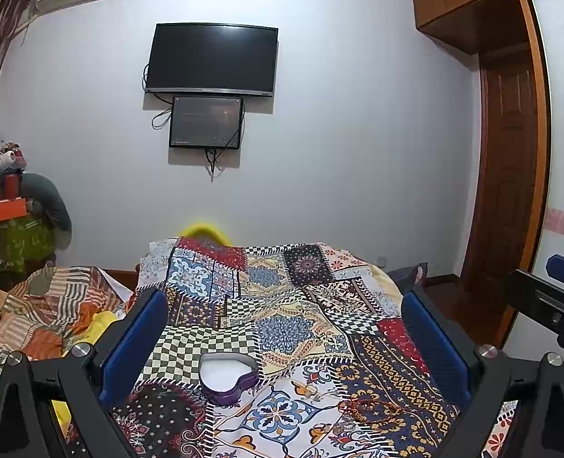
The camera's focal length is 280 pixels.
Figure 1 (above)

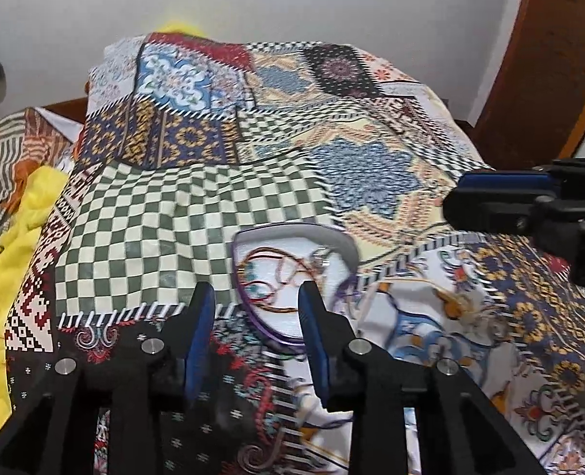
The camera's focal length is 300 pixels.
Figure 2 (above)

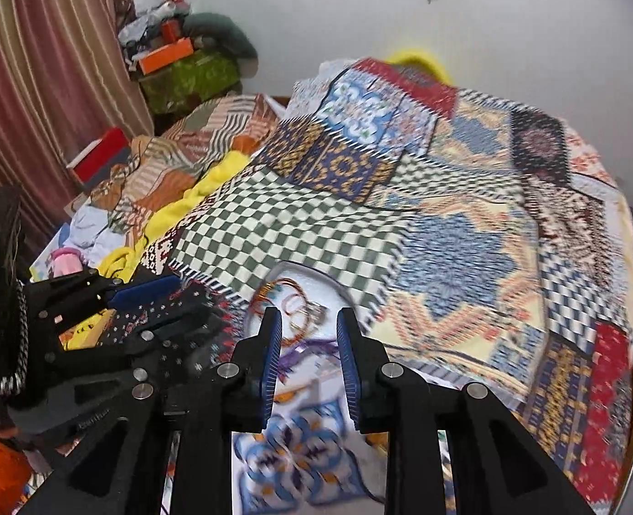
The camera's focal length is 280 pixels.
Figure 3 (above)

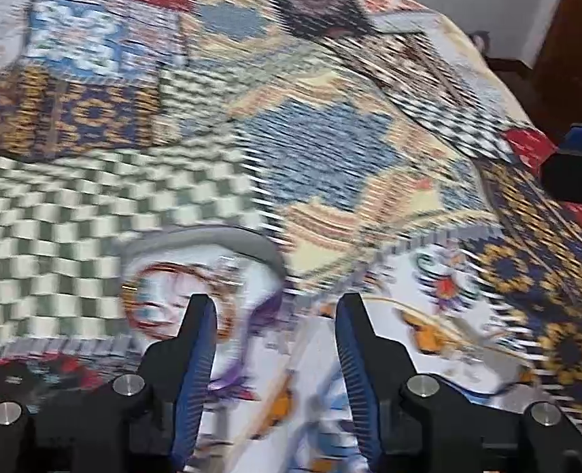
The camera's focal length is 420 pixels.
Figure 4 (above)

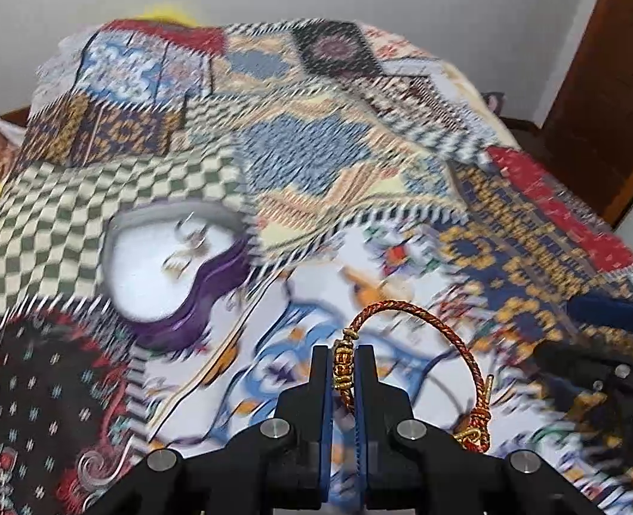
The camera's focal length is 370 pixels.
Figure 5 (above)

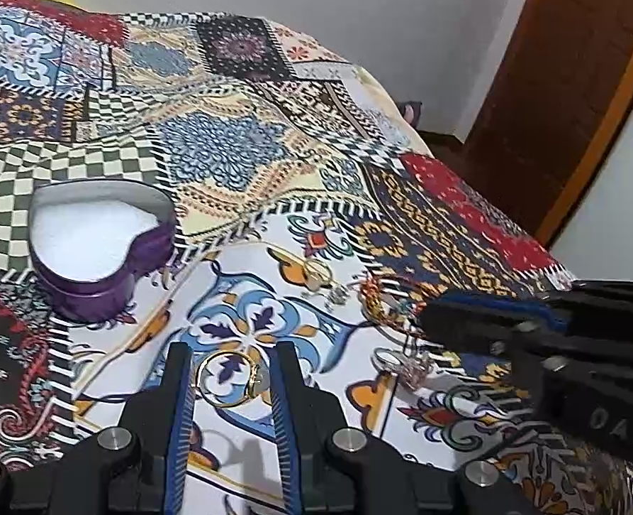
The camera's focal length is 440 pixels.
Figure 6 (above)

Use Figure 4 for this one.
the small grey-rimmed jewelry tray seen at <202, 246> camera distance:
25 centimeters
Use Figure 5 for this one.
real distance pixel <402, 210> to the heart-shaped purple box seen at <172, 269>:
16 centimeters
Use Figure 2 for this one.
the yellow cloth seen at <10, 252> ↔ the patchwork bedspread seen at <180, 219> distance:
22 centimeters
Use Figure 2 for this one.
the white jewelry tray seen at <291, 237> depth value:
24 centimeters
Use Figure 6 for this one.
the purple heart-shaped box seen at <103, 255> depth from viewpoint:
23 centimeters
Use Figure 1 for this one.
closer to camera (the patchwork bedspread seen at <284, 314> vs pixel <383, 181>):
the patchwork bedspread seen at <284, 314>
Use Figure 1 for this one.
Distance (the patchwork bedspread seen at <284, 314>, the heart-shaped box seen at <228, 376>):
24 centimeters
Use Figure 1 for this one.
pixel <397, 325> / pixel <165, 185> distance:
141 centimeters
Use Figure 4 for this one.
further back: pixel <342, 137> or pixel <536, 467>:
pixel <342, 137>
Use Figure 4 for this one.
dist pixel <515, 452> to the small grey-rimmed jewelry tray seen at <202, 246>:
21 centimeters
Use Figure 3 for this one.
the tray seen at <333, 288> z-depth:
25 centimeters
